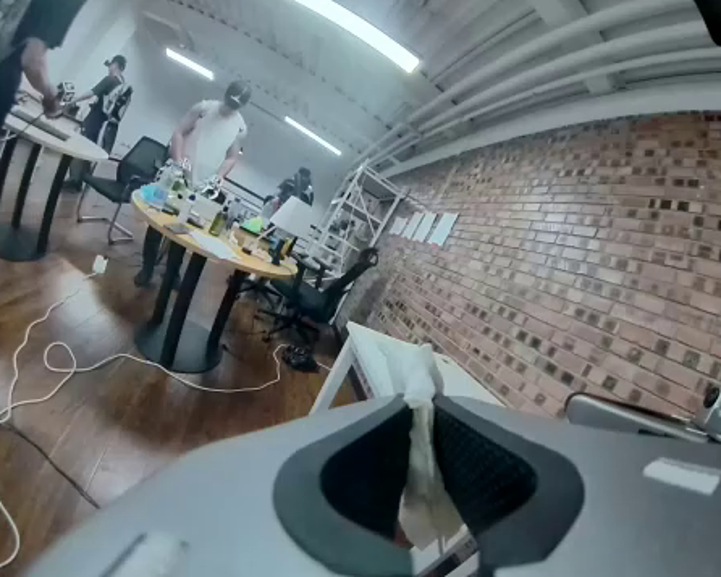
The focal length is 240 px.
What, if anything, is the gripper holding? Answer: The gripper is holding a crumpled, white, cloth-like or paper-like item between its fingers.
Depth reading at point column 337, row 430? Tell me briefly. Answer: That's 7.9 cm.
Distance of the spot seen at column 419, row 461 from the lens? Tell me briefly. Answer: Around 9.7 cm.
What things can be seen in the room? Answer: There are several people, tables with bottles and other items on them, office chairs, a white shelving frame, cables on the floor, a brick wall, ceiling lights and pipes.
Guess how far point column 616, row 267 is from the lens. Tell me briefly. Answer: Its depth is about 58.8 cm.
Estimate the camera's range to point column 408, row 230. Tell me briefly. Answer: Close to 238.1 cm.
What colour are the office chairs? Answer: The office chairs are black.
